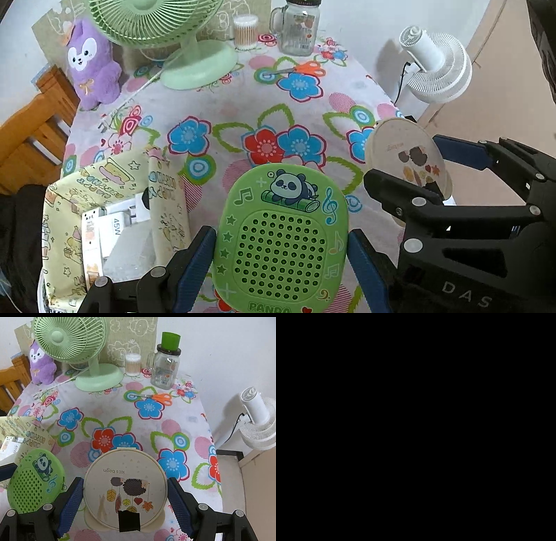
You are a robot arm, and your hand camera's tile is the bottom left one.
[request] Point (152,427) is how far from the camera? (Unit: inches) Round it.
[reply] roughly 13 inches
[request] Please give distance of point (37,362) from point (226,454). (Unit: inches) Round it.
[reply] roughly 61 inches
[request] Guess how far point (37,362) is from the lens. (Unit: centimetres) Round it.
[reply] roughly 37 centimetres
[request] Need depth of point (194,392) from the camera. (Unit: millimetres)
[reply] roughly 445 millimetres
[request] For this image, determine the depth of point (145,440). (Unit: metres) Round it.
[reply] roughly 0.31 metres
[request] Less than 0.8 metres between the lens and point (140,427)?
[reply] yes
